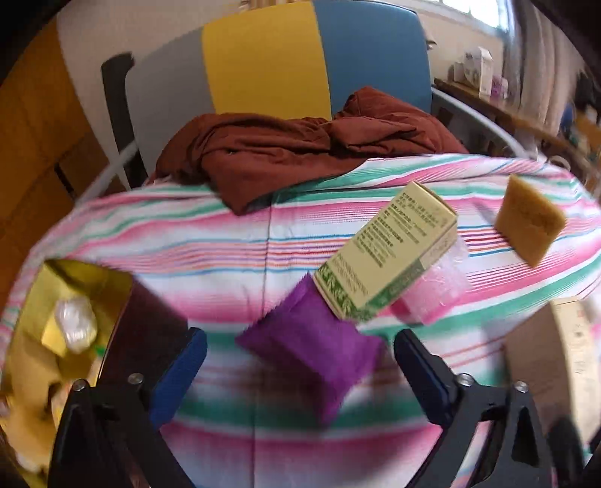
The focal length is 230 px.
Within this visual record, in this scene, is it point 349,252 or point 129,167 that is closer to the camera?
point 349,252

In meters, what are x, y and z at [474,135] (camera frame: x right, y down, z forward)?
(0.912, -0.659, 0.791)

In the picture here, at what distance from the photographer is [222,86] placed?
1.821 feet

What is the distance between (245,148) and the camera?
0.650 feet

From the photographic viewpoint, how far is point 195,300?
15.0 centimetres

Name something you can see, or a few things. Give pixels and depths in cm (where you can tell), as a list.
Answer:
- tan sponge (530, 225)
- green-and-cream box (387, 259): 9.3 cm
- brown cloth (301, 150): 22.4 cm
- gold tin (90, 285)
- purple pouch (312, 349): 9.7 cm
- pink roller (432, 293): 10.7 cm

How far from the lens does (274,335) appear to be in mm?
103

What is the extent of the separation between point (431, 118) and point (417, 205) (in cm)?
46.6

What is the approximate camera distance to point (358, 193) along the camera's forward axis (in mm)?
201

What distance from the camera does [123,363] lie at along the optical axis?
81 mm

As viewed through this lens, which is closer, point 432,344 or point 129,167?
point 432,344

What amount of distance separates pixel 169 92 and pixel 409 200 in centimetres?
89.1

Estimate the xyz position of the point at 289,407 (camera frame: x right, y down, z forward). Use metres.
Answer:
(-0.005, 0.077, 0.105)

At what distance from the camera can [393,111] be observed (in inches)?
14.29

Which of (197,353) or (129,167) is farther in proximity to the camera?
(129,167)

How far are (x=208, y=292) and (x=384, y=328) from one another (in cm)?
11.9

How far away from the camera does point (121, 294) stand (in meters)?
0.16

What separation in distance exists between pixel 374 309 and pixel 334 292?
0.071 feet
